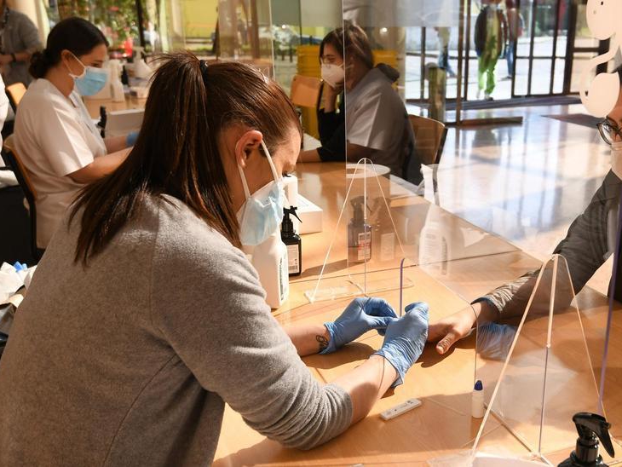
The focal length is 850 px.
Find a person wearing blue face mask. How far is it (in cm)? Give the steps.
Location: (64, 123)
Edge pixels: (44, 247), (75, 18)
Size in the image = √((75 − 44)² + (247 − 18)²) = 231 px
Real size ≈ 66.2 cm
Depth = focal length × real size ÷ size in the image = 850 × 66.2 ÷ 231 = 243.6 cm
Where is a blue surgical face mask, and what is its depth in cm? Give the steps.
Location: (262, 207)
Edge pixels: (253, 245), (265, 143)
Size in the image = √((265 − 253)² + (245 − 143)²) = 103 px
Real size ≈ 15.5 cm
Depth = focal length × real size ÷ size in the image = 850 × 15.5 ÷ 103 = 127.9 cm
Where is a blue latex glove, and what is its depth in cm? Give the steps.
Location: (406, 339)
Edge pixels: (391, 386), (421, 302)
Size in the image = √((421 − 391)² + (386 − 302)²) = 89 px
Real size ≈ 13.4 cm
Depth = focal length × real size ÷ size in the image = 850 × 13.4 ÷ 89 = 128.0 cm
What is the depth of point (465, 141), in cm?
153.1
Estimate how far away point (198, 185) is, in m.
1.040
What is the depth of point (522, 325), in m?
1.118
